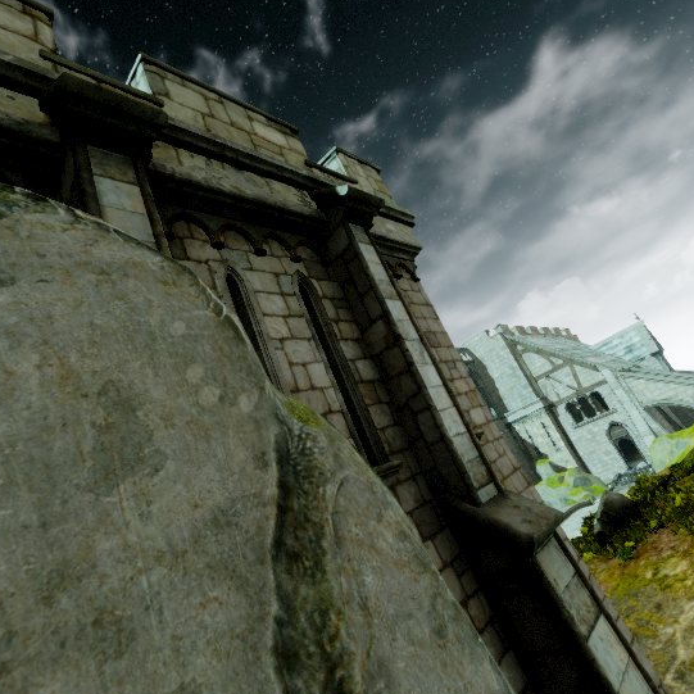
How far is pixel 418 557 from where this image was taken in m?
1.69

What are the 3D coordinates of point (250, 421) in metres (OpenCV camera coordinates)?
(-0.36, 0.28, 1.55)

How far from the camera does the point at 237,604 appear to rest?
1.20 m

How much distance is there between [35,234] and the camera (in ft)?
4.52

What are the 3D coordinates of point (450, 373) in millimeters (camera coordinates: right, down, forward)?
(1593, 406, 6229)

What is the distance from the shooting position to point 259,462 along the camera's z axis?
1.49 m

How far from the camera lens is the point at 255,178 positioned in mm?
5169

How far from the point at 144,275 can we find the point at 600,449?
3534cm

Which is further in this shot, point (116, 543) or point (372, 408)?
point (372, 408)

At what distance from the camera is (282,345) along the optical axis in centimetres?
429

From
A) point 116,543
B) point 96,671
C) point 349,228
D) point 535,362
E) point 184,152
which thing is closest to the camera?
point 96,671

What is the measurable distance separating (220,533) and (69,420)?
0.54 m

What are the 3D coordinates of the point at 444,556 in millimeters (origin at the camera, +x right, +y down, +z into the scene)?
(987, 2102, 4132)

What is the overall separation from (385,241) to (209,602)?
618cm

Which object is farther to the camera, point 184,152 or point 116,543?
point 184,152

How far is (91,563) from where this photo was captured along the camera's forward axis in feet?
3.38

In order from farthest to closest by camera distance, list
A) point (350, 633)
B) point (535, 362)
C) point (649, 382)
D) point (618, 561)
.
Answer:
point (535, 362) > point (649, 382) > point (618, 561) > point (350, 633)

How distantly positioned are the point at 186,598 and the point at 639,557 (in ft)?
44.8

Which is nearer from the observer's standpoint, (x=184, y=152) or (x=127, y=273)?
(x=127, y=273)

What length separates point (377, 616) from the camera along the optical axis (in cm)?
139

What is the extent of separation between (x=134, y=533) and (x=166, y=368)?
0.52m

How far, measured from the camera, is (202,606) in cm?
114

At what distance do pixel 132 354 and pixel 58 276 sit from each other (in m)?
0.34
